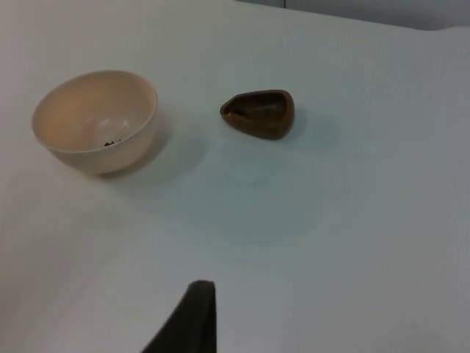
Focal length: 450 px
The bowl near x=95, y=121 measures 14.1cm across.
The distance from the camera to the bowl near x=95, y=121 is 58.8cm.
